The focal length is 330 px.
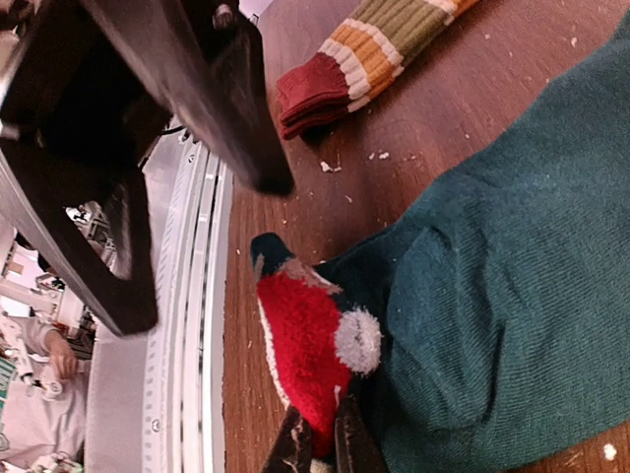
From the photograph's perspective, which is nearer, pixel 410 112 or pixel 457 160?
pixel 457 160

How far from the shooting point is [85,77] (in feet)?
0.261

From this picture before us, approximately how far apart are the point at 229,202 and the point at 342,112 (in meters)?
0.114

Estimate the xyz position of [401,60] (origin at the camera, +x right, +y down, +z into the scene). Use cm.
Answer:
(3.7, -7.9, 13.6)

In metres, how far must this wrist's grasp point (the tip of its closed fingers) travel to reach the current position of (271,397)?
0.048

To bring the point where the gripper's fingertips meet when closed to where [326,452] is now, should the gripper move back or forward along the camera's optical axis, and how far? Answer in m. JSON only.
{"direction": "back", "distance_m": 0.022}

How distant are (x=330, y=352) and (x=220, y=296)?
130mm

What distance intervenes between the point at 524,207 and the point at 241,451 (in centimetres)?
15.3

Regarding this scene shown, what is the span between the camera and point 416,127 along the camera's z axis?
12.3cm

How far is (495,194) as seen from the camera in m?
0.077

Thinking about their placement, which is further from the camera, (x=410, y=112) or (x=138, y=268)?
(x=410, y=112)

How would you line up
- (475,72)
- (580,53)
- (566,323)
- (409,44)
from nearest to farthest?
1. (566,323)
2. (580,53)
3. (475,72)
4. (409,44)

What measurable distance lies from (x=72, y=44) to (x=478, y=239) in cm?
12.1

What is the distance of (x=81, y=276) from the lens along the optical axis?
2.62 inches

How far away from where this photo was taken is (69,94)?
7.9 centimetres

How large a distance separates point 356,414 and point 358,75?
143mm

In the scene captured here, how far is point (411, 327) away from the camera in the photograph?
0.081 meters

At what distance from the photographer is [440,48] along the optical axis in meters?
0.127

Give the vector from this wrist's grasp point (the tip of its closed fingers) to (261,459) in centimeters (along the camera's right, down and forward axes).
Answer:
(-2.7, 4.3, 3.0)

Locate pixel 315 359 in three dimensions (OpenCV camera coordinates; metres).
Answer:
(-0.001, 0.032, 0.081)

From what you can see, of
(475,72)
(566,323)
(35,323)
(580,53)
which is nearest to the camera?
(566,323)

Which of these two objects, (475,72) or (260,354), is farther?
(260,354)

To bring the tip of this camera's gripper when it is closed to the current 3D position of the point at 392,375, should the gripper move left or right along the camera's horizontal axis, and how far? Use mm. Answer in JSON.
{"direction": "right", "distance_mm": 18}

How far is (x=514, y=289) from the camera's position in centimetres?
6.4

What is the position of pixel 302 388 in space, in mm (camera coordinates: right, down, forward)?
(-4, 38, 77)

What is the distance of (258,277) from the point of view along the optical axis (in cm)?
9.9

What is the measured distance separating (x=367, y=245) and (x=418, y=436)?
61mm
